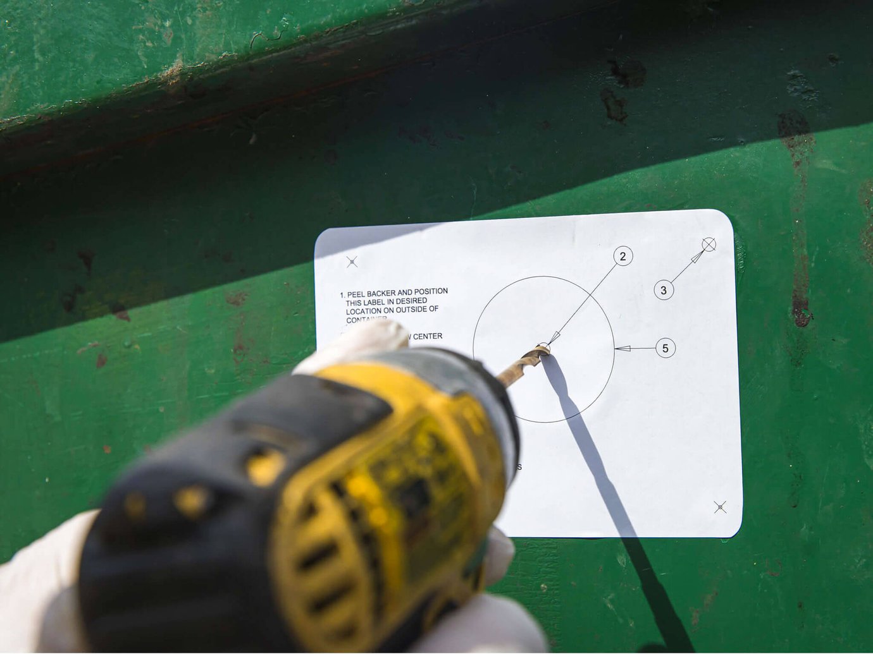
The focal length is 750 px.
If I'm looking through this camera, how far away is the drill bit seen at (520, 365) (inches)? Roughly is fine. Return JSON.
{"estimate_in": 13}
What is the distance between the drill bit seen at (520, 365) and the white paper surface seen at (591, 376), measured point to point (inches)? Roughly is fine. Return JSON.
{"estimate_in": 2}
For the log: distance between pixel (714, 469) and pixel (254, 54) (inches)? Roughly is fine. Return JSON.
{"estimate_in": 11}
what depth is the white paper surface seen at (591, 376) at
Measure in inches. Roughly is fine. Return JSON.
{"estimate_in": 14}
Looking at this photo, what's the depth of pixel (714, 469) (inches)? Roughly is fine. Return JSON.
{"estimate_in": 14}
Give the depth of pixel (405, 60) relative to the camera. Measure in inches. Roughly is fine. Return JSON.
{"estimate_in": 14}
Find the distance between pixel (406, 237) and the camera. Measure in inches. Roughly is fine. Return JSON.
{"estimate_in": 15}
